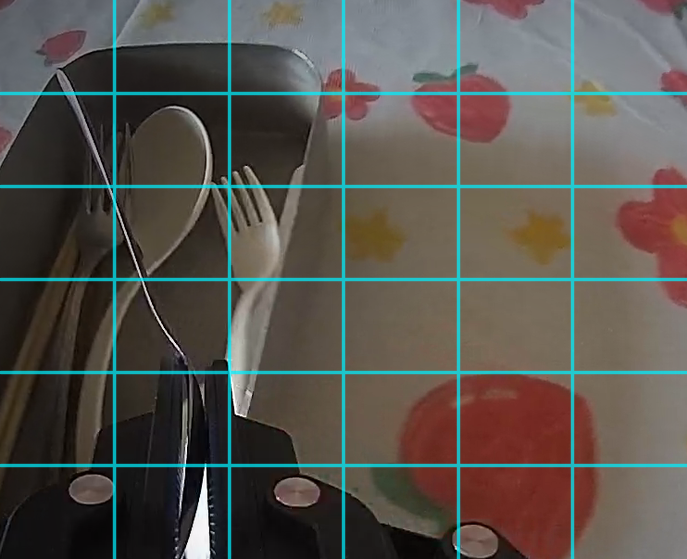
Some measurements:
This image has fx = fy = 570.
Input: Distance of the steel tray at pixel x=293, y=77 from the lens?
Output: 218 mm.
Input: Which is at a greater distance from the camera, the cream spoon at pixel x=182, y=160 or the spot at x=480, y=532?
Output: The cream spoon at pixel x=182, y=160.
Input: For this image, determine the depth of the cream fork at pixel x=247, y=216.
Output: 225 mm.
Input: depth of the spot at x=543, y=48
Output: 286 mm.
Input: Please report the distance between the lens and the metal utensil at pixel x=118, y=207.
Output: 223 mm.
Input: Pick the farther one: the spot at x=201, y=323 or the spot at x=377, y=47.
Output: The spot at x=377, y=47.
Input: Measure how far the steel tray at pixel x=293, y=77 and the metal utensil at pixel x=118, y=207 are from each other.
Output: 91 mm.
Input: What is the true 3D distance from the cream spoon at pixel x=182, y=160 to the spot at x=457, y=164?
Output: 121 mm.
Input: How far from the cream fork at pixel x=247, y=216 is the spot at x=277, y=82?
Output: 57 mm.
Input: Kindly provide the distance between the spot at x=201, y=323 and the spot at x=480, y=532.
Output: 160 mm.
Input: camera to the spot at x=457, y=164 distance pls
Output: 251 mm.
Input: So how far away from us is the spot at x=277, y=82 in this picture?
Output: 224 mm.
